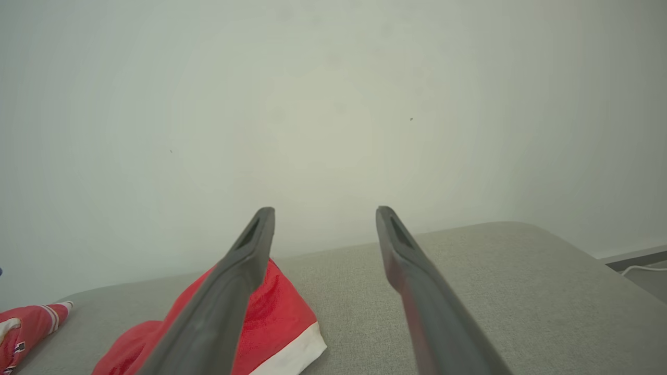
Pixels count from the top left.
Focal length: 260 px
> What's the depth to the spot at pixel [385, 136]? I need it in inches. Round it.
22 inches.
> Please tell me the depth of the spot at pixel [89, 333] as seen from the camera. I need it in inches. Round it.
15 inches.
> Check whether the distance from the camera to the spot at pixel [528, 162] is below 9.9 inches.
No.
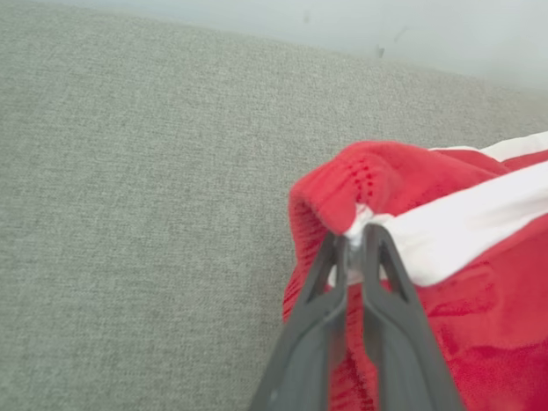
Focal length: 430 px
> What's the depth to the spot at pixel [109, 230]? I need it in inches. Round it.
7 inches.
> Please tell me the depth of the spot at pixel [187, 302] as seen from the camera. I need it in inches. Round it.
7 inches.
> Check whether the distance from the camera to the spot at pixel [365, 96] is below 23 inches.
Yes.
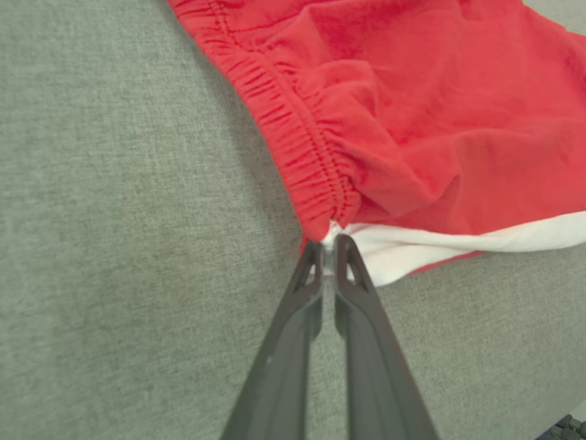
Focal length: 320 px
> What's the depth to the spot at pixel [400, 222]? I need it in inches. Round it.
5 inches.
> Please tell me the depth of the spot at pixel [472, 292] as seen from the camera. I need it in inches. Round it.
6 inches.
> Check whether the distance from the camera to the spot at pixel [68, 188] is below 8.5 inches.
Yes.
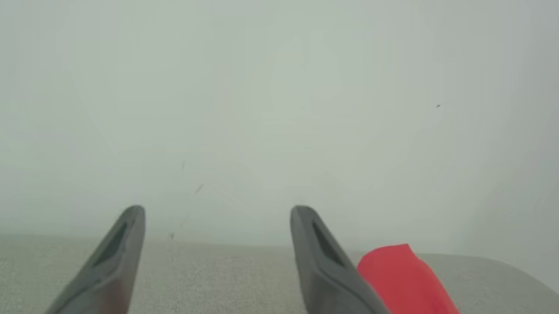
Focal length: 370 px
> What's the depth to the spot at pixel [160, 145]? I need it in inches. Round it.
20 inches.
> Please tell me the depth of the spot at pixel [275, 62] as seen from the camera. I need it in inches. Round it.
20 inches.
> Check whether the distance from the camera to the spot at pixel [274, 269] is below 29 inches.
Yes.
